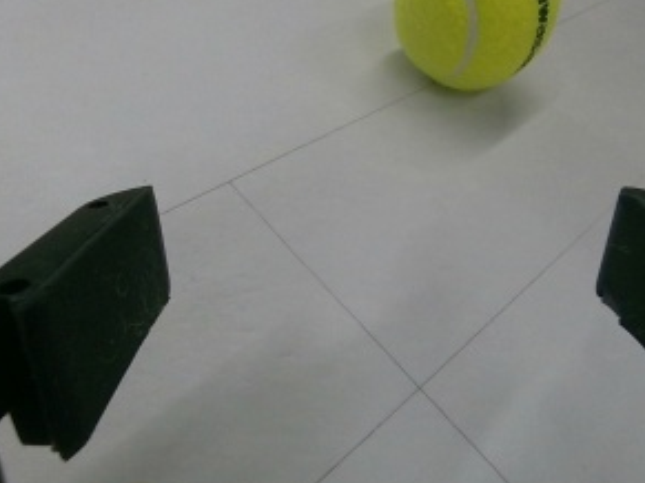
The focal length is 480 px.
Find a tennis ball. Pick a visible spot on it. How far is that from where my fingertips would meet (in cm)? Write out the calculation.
Where the fingertips would meet: pixel (373, 229), depth ≈ 10.8 cm
Tennis ball: pixel (475, 27), depth ≈ 17.3 cm
Forward = object depth − fingertip depth = 17.3 − 10.8 = 6.5 cm
Right of the fingertips ≈ 4.0 cm
Down from the fingertips ≈ -7.6 cm
Total distance = √(forward² + right² + down²) = √(6.5² + 4.0² + (-7.6)²) = 10.8 cm
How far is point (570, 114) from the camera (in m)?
0.219
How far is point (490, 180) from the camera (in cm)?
18.4
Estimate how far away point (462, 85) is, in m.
0.198
